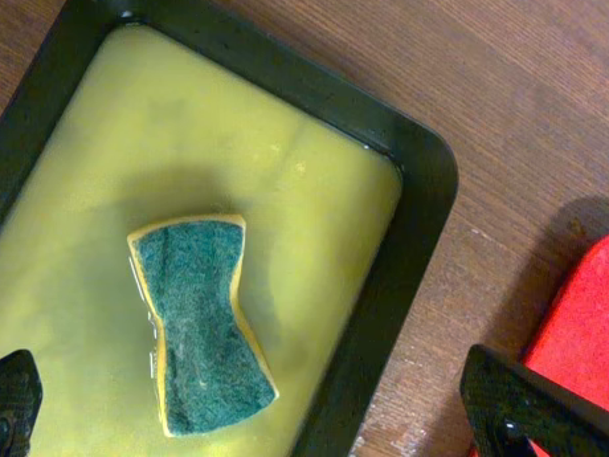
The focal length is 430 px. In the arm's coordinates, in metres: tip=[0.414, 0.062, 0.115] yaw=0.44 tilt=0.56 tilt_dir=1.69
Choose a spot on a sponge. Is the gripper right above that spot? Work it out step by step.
Sponge: pixel (213, 379)
Where the gripper would land: (211, 312)
Error right in the image ≈ 0.002 m
Error up in the image ≈ -0.029 m
Image right, in the arm's axes = (cos(yaw), sin(yaw)) = (cos(0.44), sin(0.44)) = (0.905, 0.426)
Image up, in the arm's axes = (-sin(yaw), cos(yaw)) = (-0.426, 0.905)
Move = error right × image right + error up × image up = 0.002 × (0.905, 0.426) + (-0.029) × (-0.426, 0.905) = (0.014, -0.025) m
Target = tip + move = (0.414, 0.062) + (0.014, -0.025) = (0.428, 0.037) m
Distance to move = √(0.014² + (-0.025)²) = 0.029 m
Lined up (within 0.02 m)? 0.029 ≥ 0.02, so no
